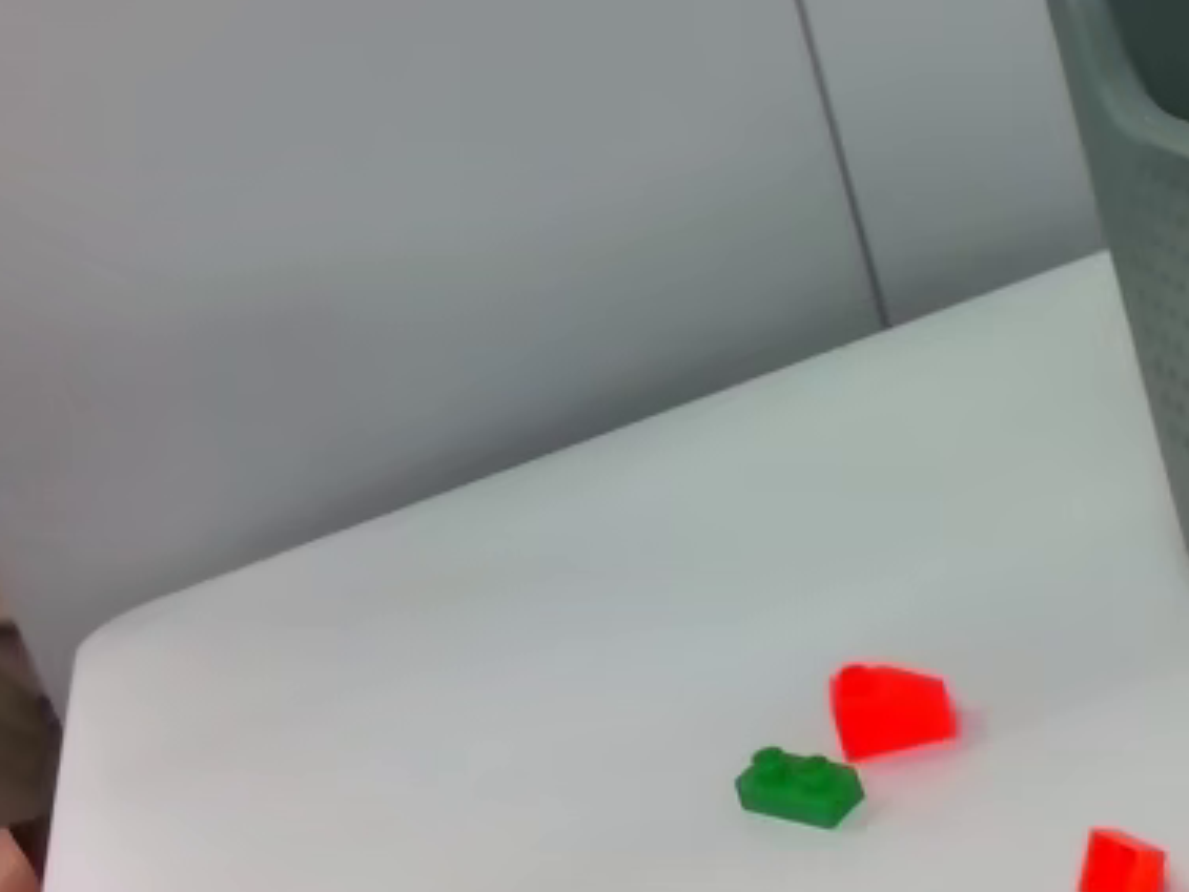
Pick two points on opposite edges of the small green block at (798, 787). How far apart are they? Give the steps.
True span ≈ 3.6 cm
Opposite edges: (740, 776), (861, 800)
Apparent span = √((861 − 740)² + (800 − 776)²) = 123 px
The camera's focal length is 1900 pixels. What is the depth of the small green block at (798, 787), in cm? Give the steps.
Depth = focal length × true span ÷ apparent span = 1900 × 3.6 ÷ 123 = 55.6 cm
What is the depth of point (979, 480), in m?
0.681
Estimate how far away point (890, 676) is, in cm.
53.9
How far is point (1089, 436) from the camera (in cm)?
69.1
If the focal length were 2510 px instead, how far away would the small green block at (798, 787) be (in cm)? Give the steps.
Depth = focal length × true span ÷ apparent span = 2510 × 3.6 ÷ 123 = 73.5 cm
